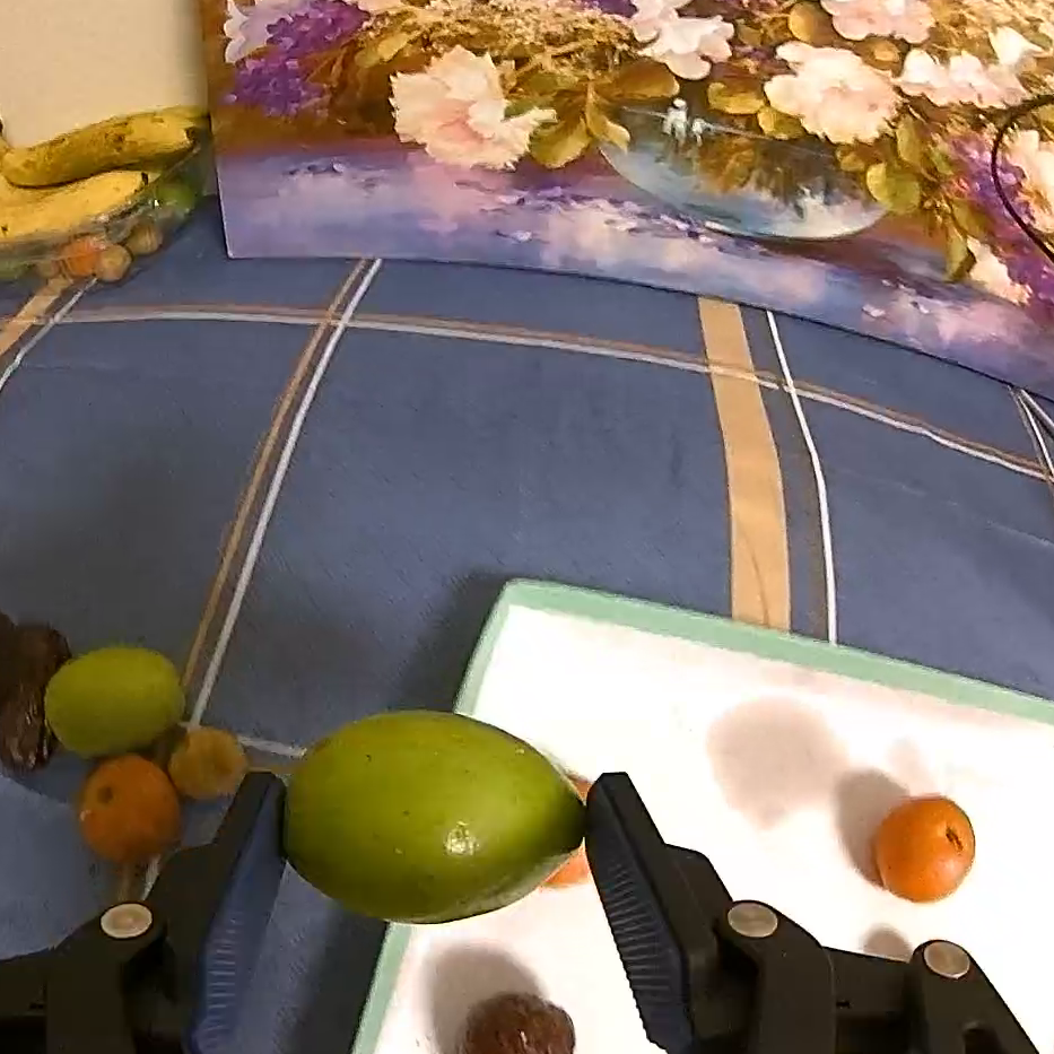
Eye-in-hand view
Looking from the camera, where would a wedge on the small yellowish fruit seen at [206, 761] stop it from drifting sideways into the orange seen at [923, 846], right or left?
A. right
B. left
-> A.
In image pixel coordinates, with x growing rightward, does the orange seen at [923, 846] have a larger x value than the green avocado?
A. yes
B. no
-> A.
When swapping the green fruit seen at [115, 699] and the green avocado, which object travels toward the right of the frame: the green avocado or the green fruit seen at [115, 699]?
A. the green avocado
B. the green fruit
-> B.
